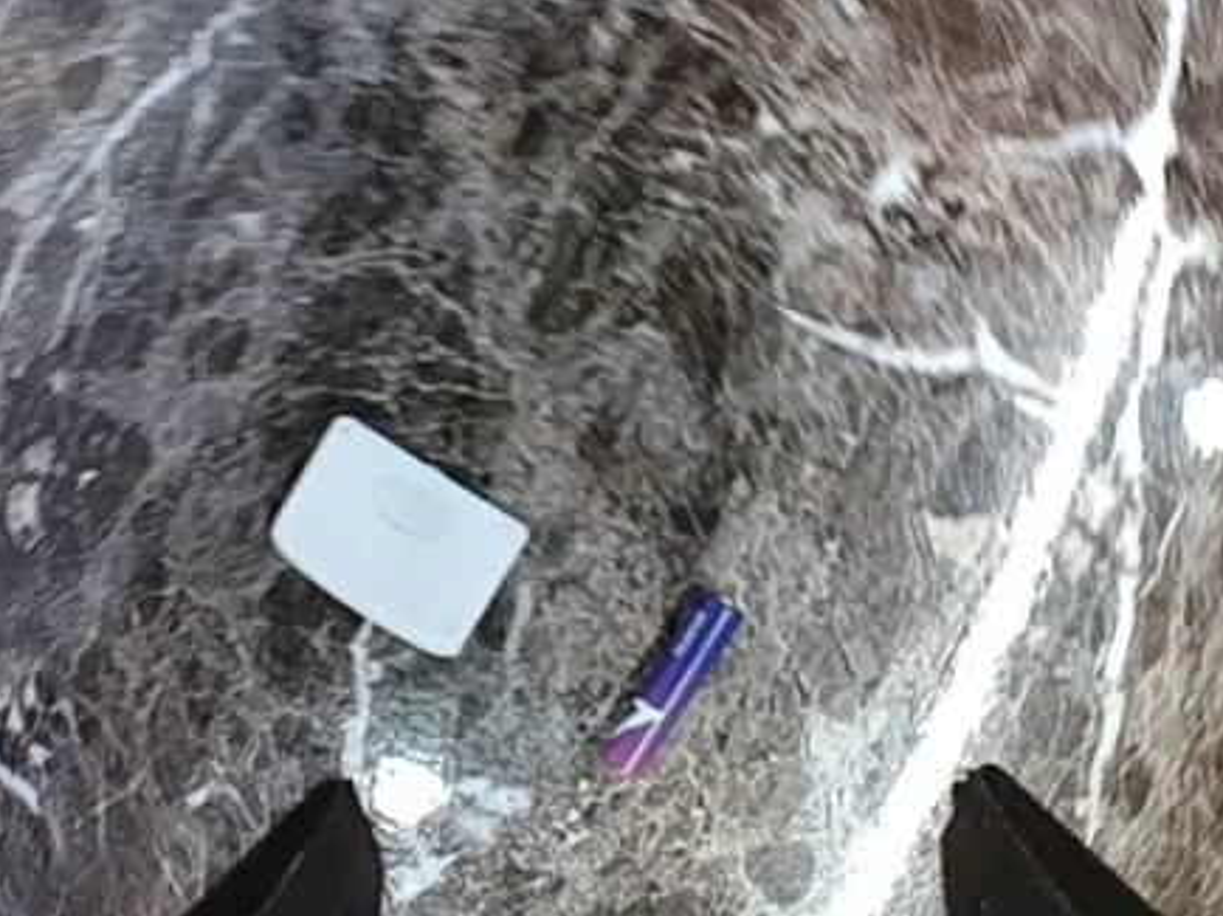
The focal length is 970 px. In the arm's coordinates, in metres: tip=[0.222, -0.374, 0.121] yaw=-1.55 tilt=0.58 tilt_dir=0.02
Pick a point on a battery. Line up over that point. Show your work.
Battery: at (680, 675)
Going straight down, the gripper lands at: (663, 656)
Offset right in the image ≈ 0.003 m
Offset up in the image ≈ -0.004 m
Image right, in the arm's axes = (cos(yaw), sin(yaw)) = (cos(-1.55), sin(-1.55)) = (0.021, -1.000)
Image up, in the arm's axes = (-sin(yaw), cos(yaw)) = (1.000, 0.021)
Move = offset right · image right + offset up · image up = 0.003 · (0.021, -1.000) + (-0.004) · (1.000, 0.021) = (-0.004, -0.003) m
Target = tip + move = (0.222, -0.374) + (-0.004, -0.003) = (0.218, -0.377) m
Length of the move = √((-0.004)² + (-0.003)²) = 0.005 m
Lined up before the move (within 0.02 m)? 0.005 < 0.02, so yes
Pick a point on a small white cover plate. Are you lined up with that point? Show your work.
Small white cover plate: at (373, 522)
Going straight down, the gripper lands at: (663, 656)
Offset right in the image ≈ -0.061 m
Offset up in the image ≈ 0.028 m
Image right, in the arm's axes = (cos(yaw), sin(yaw)) = (cos(-1.55), sin(-1.55)) = (0.021, -1.000)
Image up, in the arm's axes = (-sin(yaw), cos(yaw)) = (1.000, 0.021)
Move = offset right · image right + offset up · image up = -0.061 · (0.021, -1.000) + 0.028 · (1.000, 0.021) = (0.027, 0.062) m
Target = tip + move = (0.222, -0.374) + (0.027, 0.062) = (0.249, -0.312) m
Length of the move = √(0.027² + 0.062²) = 0.068 m
Lined up (within 0.02 m)? 0.068 ≥ 0.02, so no
